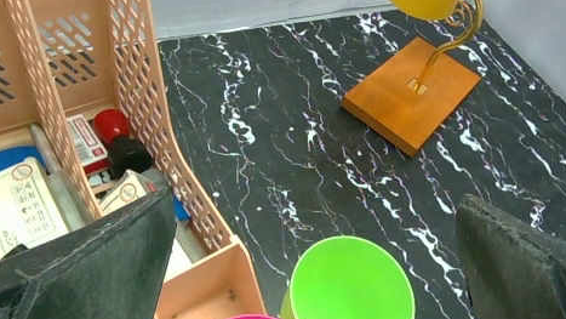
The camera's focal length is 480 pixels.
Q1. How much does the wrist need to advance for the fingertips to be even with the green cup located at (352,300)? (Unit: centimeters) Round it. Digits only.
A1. 6

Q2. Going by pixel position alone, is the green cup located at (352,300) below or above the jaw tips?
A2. below

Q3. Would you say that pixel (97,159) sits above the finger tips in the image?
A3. yes

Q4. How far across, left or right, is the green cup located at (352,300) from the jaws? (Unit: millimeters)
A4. right 26

